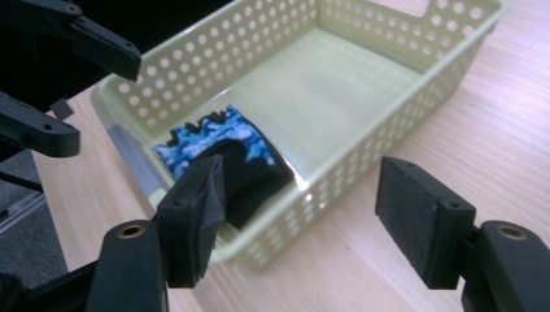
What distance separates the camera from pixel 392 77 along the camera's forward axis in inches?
11.89

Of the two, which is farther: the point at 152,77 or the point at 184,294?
the point at 152,77

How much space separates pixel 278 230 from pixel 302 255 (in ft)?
0.17

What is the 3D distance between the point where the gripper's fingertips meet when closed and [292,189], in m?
0.14

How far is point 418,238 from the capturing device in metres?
0.08

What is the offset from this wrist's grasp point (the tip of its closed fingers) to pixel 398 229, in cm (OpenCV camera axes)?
(3.0, 1.6, -2.4)

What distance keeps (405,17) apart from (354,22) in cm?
6.5

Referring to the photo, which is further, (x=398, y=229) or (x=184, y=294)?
(x=184, y=294)

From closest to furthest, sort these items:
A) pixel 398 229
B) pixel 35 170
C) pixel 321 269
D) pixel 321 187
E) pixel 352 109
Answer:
pixel 398 229, pixel 321 187, pixel 321 269, pixel 352 109, pixel 35 170

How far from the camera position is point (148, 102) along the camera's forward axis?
0.936ft

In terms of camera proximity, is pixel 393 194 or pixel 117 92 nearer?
pixel 393 194

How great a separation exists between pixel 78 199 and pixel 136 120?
0.335 feet

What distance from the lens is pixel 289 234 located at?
7.90 inches

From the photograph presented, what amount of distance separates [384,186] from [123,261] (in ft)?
0.26

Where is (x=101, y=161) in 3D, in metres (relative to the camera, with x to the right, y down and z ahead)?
(-0.192, 0.007, 0.311)

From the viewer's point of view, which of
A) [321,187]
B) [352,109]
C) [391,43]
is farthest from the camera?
[391,43]

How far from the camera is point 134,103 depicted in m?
0.28

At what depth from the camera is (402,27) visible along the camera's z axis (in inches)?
11.63

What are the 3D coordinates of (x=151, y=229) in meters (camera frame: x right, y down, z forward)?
(-0.028, 0.017, 0.063)

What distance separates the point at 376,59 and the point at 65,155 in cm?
30.8

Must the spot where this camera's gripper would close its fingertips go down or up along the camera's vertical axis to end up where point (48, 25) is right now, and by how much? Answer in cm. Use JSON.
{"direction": "up", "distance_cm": 8.3}

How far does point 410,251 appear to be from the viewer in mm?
81

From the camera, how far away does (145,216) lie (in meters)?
0.26

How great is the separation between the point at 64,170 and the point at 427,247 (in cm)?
36.8

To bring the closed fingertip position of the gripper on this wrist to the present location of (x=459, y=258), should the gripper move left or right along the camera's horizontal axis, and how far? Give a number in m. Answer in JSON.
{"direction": "right", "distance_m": 0.038}

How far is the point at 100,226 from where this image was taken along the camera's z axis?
265mm

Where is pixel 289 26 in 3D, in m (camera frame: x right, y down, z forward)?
(0.019, -0.161, 0.350)
